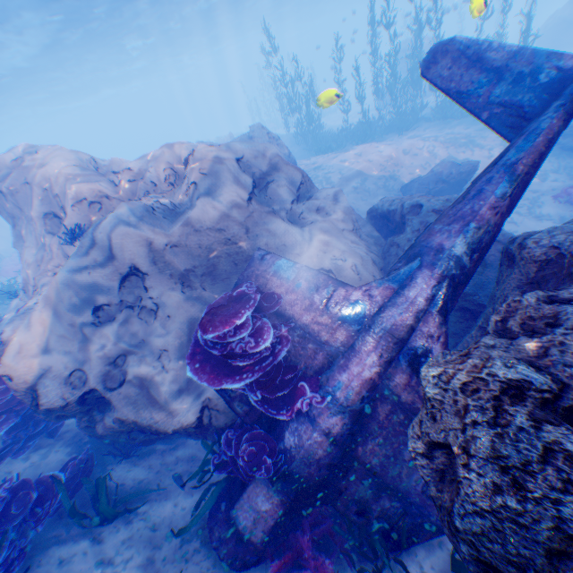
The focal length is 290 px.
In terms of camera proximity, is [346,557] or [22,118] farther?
[22,118]

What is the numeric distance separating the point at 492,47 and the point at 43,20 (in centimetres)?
2756

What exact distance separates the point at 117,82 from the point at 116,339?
57.1m

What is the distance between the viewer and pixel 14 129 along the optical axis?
171 feet

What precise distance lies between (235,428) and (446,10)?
3232 centimetres

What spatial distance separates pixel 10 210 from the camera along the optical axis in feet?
30.1

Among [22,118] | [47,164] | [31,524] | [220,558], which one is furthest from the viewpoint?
[22,118]

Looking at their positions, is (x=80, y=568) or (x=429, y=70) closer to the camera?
(x=80, y=568)

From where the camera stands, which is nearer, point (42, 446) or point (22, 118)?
point (42, 446)

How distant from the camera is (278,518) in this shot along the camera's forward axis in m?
3.82

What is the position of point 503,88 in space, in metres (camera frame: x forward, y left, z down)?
(4.96, -3.76, -3.44)

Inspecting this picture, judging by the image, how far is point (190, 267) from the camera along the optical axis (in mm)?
6004

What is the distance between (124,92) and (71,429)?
69.6m

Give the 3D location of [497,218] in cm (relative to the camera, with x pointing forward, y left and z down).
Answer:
(398, -293, -95)

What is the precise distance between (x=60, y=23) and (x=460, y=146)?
27.9 meters

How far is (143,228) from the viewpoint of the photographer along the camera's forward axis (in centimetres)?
562

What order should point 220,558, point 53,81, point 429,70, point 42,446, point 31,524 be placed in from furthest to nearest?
point 53,81 > point 42,446 > point 429,70 > point 31,524 > point 220,558

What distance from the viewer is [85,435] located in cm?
671

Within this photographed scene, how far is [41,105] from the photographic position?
41.7m

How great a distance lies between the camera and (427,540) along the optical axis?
3.88 metres

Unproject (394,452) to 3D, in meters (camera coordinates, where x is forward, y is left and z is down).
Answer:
(3.96, -1.49, 2.30)

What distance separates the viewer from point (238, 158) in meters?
6.59

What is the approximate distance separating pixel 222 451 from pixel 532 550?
416 cm
